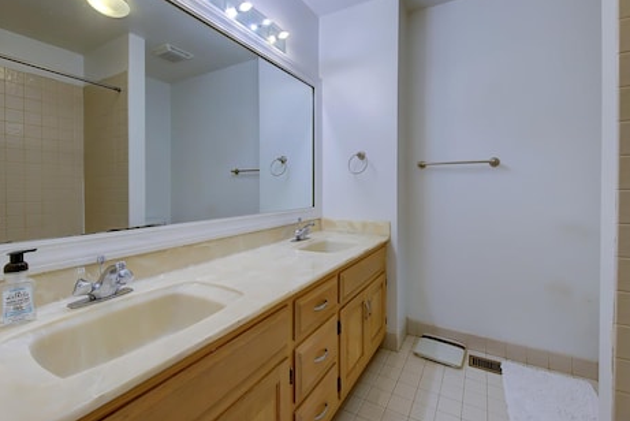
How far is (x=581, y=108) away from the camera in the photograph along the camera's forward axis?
5.06ft

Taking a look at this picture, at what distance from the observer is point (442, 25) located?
187cm

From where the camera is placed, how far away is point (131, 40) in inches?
43.1

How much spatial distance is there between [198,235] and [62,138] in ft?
1.90

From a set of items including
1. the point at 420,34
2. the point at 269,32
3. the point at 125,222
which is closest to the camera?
the point at 125,222

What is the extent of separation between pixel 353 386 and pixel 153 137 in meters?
1.55

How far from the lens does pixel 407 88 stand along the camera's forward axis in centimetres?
201

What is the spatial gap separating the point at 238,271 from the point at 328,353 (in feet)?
1.64

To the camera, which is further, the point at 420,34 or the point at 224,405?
the point at 420,34

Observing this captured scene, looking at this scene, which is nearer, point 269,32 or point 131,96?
point 131,96

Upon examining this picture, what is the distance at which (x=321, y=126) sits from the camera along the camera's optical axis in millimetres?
2130

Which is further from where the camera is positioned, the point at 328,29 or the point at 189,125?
the point at 328,29

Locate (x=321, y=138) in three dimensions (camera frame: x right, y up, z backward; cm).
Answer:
(6, 57, -215)

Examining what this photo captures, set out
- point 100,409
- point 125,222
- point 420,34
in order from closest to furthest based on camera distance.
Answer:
1. point 100,409
2. point 125,222
3. point 420,34

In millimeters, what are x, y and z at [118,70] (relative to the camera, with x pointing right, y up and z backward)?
(-749, 544, -1078)

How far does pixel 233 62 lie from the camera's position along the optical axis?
1494 mm

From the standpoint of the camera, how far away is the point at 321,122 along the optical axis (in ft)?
6.98

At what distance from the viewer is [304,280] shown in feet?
3.40

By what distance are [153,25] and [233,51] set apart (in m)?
0.41

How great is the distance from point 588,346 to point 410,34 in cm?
228

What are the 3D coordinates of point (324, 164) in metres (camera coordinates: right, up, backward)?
(0.08, 0.37, -2.15)

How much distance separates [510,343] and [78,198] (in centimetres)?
239

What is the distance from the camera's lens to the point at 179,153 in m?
1.33
